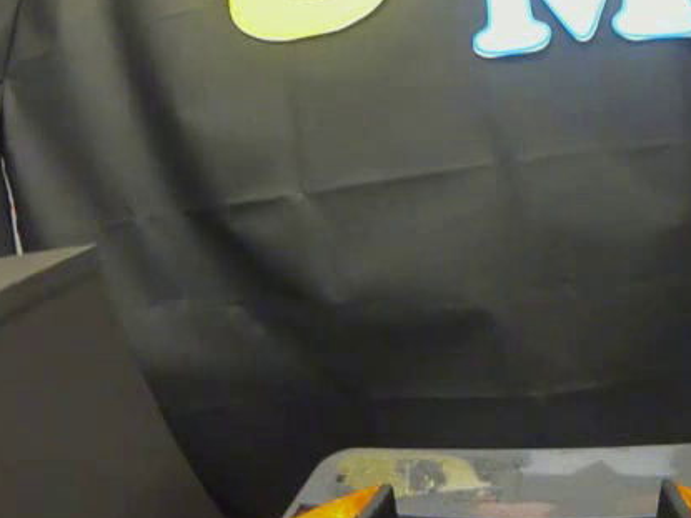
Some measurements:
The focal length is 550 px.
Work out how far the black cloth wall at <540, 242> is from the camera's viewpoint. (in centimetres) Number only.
73.8

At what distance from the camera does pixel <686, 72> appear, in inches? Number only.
24.5

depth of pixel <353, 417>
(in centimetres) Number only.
90.6

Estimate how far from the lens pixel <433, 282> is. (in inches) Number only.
31.5

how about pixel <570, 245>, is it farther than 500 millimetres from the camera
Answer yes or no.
yes

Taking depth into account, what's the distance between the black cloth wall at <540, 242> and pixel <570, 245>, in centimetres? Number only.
4.4

